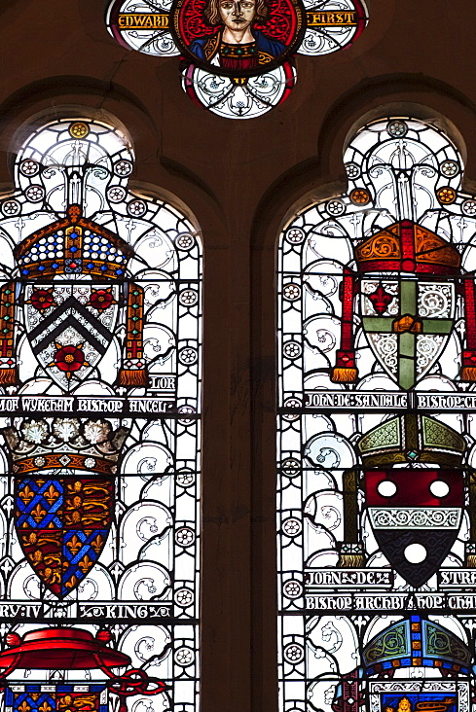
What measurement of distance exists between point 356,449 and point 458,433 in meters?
0.43

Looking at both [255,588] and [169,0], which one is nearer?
[255,588]

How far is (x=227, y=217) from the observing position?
24.3 feet

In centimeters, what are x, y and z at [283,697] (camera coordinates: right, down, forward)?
(18, 133, 666)

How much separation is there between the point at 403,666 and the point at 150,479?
1273 mm

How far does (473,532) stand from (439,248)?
51.1 inches

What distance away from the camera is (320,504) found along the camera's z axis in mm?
6991

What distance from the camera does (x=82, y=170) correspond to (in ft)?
25.1

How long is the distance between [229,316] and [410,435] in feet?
2.97

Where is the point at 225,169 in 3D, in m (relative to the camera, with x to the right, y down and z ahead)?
(-0.06, -0.81, 7.48)

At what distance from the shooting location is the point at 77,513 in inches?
274

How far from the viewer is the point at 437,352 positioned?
729 cm

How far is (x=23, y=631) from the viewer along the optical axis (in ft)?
22.2

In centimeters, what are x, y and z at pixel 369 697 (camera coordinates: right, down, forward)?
(51, 133, 669)

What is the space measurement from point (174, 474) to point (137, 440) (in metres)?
0.22

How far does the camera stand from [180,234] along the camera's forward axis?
751 centimetres

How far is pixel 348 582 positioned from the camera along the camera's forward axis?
686cm

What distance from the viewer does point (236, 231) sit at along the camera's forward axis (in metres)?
7.37

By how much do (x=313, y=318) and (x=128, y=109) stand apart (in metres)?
1.28
